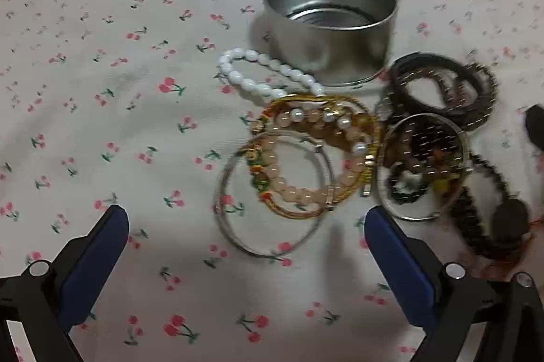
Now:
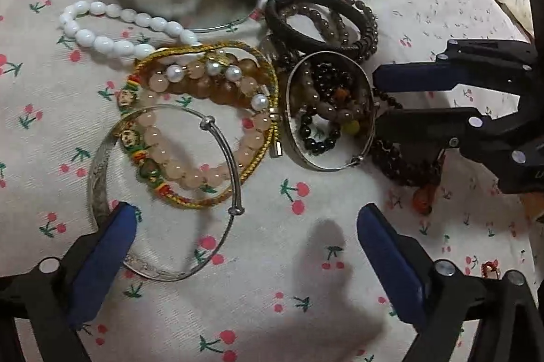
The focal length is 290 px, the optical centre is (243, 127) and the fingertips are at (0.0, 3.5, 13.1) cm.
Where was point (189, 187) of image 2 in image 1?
[285, 199]
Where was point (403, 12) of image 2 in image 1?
[530, 79]
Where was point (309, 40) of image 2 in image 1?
[417, 103]
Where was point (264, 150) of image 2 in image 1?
[354, 188]
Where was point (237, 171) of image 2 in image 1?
[325, 199]
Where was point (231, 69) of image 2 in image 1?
[341, 119]
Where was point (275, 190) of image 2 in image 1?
[351, 223]
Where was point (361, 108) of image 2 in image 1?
[448, 170]
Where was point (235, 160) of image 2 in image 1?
[327, 190]
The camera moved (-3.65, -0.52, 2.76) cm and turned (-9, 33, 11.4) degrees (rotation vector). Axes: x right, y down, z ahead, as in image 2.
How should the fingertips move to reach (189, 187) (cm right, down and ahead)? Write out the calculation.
In image 1: (285, 199)
Lens distortion: small
Without the rotation = (285, 199) rotated by (9, -33, -11.4) degrees = (121, 162)
Disparity in x = 121 − 189 = -68 px
Pixels from centre = 121 − 243 = -122 px
Depth = (focal length × move right − pixels from centre × move ahead) ÷ disparity = (290 × (-3.65) − (-122) × 2.76) ÷ (-68) = (-1058.5 − (-336.72)) ÷ (-68) = -721.78 ÷ (-68) = 10.6 cm
Right of the camera = (x − centre x) × depth ÷ focal length = (189 − 243) × 10.6 ÷ 290 = -2.0 cm
Down from the camera = (y − centre y) × depth ÷ focal length = (187 − 127) × 10.6 ÷ 290 = 2.2 cm
Offset = (right, down, depth) − fingertips = (-2.0, 2.2, 10.6) − (0.0, 3.5, 13.1) = (-2.0, -1.3, -2.5) cm
Would the fingertips close on that exact spot? no
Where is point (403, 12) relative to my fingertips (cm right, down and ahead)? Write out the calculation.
In image 1: (530, 79)
Lens distortion: too large to triangulate
Depth ≈ 23.9 cm
Right of the camera ≈ 15.8 cm
Down from the camera ≈ -11.4 cm
Offset = (right, down, depth) − fingertips = (15.8, -11.4, 23.9) − (0.0, 3.5, 13.1) = (15.8, -14.9, 10.8) cm
Would the fingertips close on that exact spot? no
